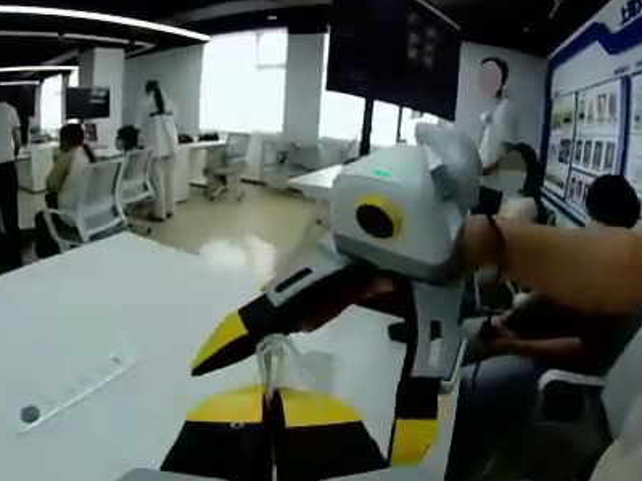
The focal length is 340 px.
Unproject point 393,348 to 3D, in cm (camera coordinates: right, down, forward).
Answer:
(16.2, 23.3, 70.8)

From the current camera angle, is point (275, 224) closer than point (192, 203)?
Yes

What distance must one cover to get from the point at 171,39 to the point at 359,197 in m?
6.718

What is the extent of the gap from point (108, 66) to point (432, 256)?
7248 mm

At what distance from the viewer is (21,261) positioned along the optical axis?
6.783ft

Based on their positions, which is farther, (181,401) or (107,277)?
(107,277)

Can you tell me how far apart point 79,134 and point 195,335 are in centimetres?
213.4

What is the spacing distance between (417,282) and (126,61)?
7.858 m

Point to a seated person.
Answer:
[613, 200]

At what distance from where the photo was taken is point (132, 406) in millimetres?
448

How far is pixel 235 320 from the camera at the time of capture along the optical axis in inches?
8.17

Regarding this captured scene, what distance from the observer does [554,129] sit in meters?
3.271

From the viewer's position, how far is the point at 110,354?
1.793ft

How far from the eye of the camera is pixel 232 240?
326.5 centimetres

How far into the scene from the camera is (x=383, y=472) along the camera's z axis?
5.7 centimetres

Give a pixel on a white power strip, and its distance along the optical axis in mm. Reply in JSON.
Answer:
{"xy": [71, 388], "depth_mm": 437}

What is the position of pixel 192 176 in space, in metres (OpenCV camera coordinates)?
(-1.887, -0.953, 4.722)

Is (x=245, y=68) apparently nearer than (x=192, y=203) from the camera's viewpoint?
No

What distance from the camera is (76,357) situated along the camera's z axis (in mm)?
508
